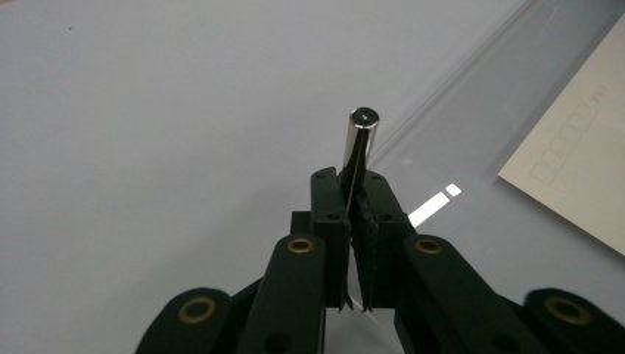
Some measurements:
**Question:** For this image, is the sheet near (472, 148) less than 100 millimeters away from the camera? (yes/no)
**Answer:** No

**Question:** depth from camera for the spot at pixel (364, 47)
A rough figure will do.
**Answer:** Its depth is about 197 millimeters.

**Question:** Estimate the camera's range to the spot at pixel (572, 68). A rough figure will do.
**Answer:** 184 millimeters from the camera.

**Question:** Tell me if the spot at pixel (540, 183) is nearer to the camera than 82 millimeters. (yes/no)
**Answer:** No

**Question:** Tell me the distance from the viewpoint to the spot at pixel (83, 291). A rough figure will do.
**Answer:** The camera is 117 millimeters from the spot at pixel (83, 291).

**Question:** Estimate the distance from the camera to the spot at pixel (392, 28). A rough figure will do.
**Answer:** It's about 208 millimeters away.

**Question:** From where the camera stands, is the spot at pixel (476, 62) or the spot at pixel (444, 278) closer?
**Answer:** It's the spot at pixel (444, 278).

